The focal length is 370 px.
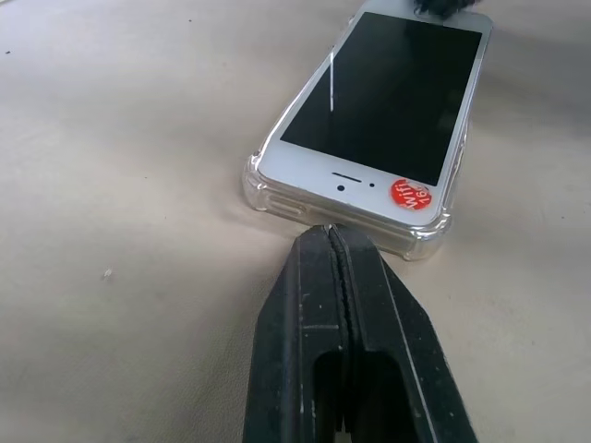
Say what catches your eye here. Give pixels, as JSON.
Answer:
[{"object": "clear plastic phone case", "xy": [262, 192]}]

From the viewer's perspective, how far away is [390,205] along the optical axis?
0.103m

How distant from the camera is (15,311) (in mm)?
90

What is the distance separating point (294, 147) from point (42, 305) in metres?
0.081

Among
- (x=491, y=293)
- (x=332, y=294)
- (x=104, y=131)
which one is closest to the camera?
(x=332, y=294)

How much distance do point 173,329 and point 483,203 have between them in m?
0.099

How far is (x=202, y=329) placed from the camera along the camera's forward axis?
89 millimetres

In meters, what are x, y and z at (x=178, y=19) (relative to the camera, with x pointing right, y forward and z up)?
(-0.056, 0.174, 0.098)

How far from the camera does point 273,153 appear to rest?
112 mm

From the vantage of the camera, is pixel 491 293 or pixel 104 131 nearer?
pixel 491 293

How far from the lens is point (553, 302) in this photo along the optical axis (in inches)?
3.78

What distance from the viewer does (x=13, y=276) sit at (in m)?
0.096

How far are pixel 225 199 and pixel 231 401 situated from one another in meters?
0.058

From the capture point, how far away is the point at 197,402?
0.079 meters

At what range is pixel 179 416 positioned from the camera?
7.7 centimetres

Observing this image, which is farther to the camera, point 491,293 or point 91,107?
point 91,107

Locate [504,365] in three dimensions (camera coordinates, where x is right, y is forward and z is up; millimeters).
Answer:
(50, 86, -34)

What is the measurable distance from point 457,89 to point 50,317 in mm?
147
